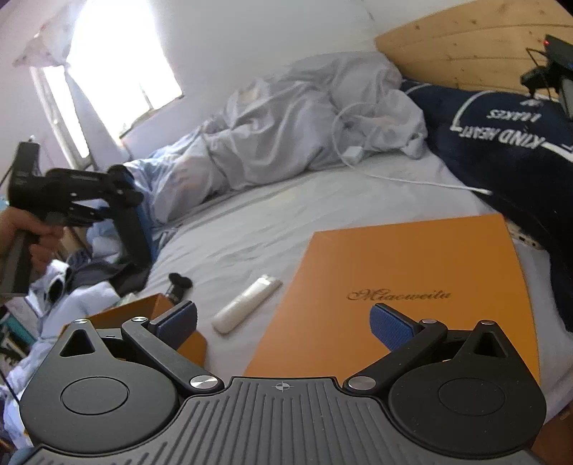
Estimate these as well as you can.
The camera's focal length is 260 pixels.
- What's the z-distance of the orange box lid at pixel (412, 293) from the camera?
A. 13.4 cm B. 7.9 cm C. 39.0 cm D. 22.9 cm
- D
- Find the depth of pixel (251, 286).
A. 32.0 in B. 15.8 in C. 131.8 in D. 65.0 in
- B
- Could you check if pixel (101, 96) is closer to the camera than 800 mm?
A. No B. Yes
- A
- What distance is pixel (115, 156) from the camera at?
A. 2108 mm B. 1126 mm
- B
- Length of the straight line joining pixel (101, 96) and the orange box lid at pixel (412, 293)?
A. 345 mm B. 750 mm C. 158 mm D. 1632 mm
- D
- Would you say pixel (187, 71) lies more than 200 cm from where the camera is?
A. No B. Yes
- A
